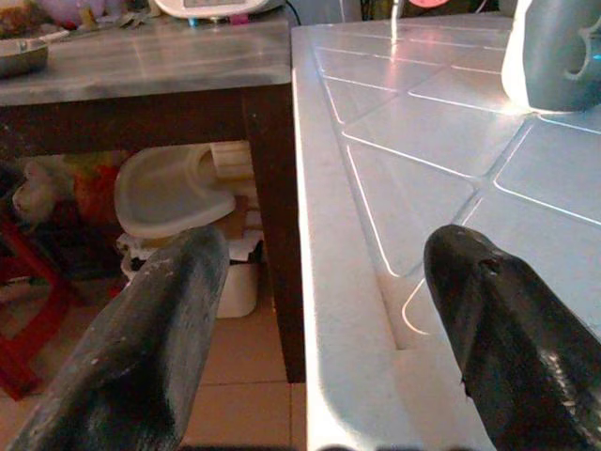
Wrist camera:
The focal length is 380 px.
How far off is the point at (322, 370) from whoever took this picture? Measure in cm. approx. 11.1 cm
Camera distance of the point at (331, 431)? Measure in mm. approx. 98 mm
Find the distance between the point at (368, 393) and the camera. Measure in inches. approx. 4.1 in
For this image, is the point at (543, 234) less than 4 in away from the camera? no
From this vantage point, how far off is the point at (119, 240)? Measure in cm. approx. 95.3 cm
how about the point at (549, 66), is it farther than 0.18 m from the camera yes
